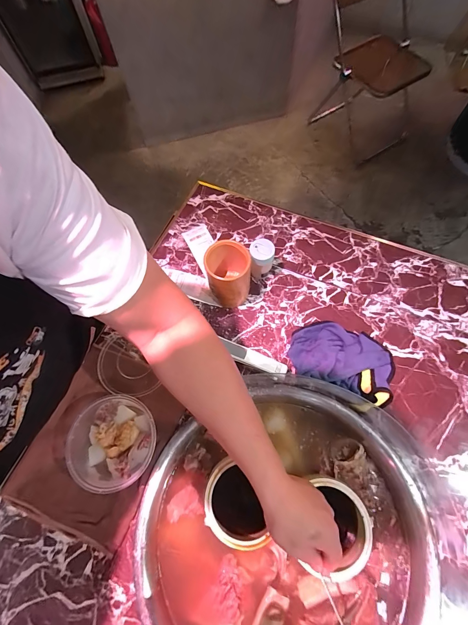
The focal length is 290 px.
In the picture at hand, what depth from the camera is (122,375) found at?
0.541 meters

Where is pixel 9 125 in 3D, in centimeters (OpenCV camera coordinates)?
(-13.5, -11.2, 17.3)

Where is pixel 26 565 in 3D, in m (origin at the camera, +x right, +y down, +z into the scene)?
(-0.315, 0.385, 0.440)

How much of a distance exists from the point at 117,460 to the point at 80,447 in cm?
6.9

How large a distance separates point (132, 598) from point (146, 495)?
131 mm

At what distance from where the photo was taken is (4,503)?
47.1 cm

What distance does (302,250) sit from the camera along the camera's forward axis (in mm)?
638

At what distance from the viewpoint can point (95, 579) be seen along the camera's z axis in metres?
0.430

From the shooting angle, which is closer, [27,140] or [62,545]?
[27,140]

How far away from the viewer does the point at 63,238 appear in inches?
8.47

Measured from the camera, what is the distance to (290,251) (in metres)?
0.639

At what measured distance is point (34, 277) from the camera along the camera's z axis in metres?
0.243

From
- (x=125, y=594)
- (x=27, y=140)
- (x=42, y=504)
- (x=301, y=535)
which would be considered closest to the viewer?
(x=27, y=140)

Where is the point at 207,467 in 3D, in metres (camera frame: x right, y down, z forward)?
(-0.046, 0.267, 0.499)

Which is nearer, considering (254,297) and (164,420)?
(164,420)

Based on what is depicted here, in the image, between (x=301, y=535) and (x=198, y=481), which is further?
(x=198, y=481)

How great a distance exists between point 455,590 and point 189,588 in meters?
0.383

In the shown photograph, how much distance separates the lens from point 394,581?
43.1 cm

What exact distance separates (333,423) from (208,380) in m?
0.312

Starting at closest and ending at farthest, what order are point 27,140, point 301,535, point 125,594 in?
point 27,140
point 301,535
point 125,594

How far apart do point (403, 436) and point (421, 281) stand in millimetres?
318

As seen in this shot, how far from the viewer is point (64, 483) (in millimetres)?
480

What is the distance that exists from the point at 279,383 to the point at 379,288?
0.291 metres
